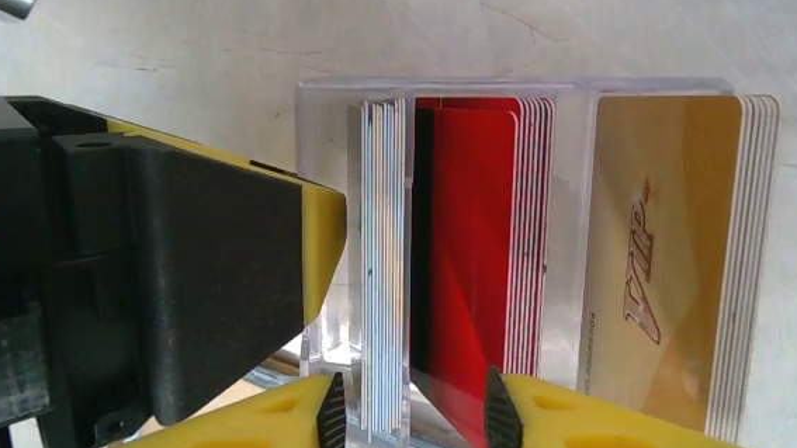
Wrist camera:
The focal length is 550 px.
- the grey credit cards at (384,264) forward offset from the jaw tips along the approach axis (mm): 45
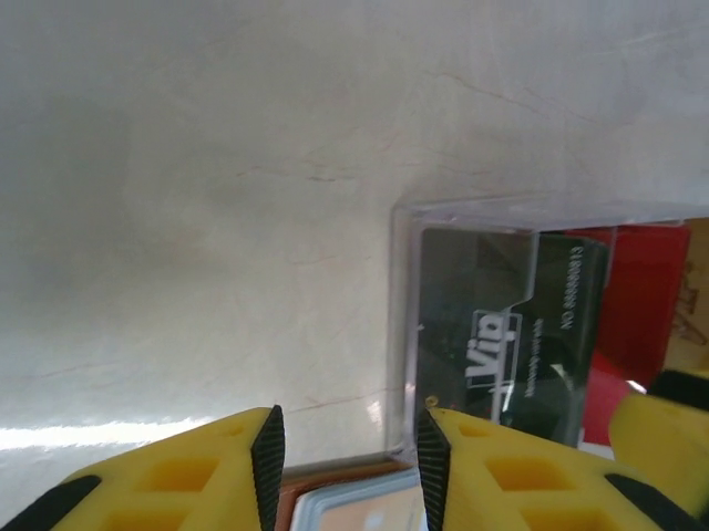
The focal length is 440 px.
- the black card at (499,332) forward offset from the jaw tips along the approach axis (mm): 56
